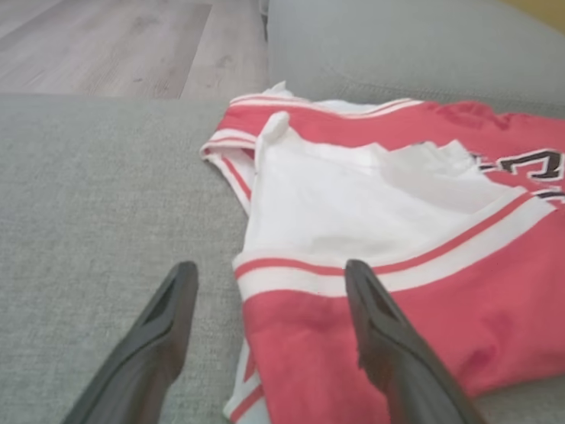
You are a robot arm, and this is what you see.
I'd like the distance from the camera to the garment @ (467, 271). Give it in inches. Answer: Depth: 5.8 in.
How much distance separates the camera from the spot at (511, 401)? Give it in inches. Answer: The camera is 4.7 in from the spot at (511, 401).
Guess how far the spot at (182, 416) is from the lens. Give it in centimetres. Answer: Somewhere near 10.4 cm.
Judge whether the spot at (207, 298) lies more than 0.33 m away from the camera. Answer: no
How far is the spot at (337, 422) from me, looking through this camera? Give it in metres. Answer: It's roughly 0.095 m from the lens.
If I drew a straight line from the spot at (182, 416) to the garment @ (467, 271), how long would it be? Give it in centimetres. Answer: Roughly 11.6 cm in a straight line.
